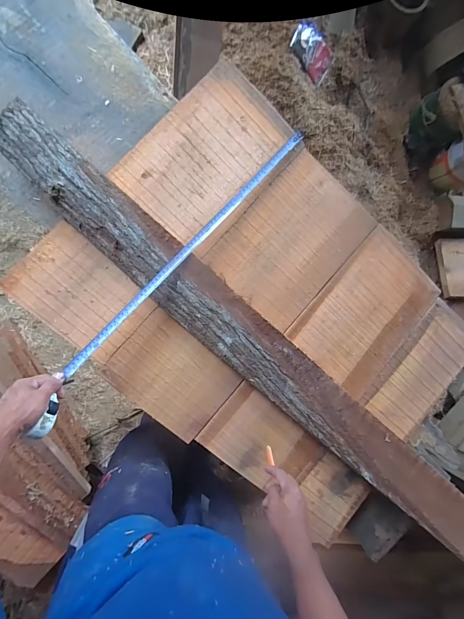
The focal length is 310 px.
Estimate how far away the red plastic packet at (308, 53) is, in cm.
96.2
